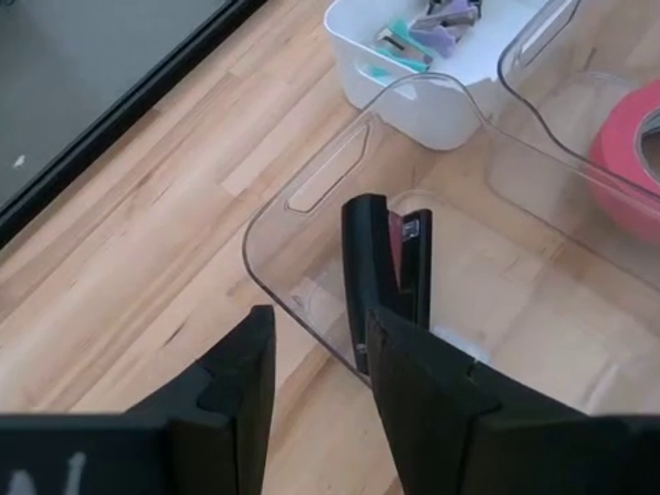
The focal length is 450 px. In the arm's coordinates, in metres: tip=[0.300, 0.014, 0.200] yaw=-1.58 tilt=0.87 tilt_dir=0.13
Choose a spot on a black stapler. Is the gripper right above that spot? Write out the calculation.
Black stapler: at (385, 281)
Going straight down, the gripper lands at: (350, 436)
Error right in the image ≈ 0.030 m
Error up in the image ≈ 0.084 m
Image right, in the arm's axes = (cos(yaw), sin(yaw)) = (cos(-1.58), sin(-1.58)) = (-0.009, -1.000)
Image up, in the arm's axes = (-sin(yaw), cos(yaw)) = (1.000, -0.009)
Move = error right · image right + error up · image up = 0.030 · (-0.009, -1.000) + 0.084 · (1.000, -0.009) = (0.084, -0.031) m
Target = tip + move = (0.300, 0.014) + (0.084, -0.031) = (0.384, -0.017) m
Distance to move = √(0.084² + (-0.031)²) = 0.090 m
Lined up (within 0.02 m)? 0.090 ≥ 0.02, so no
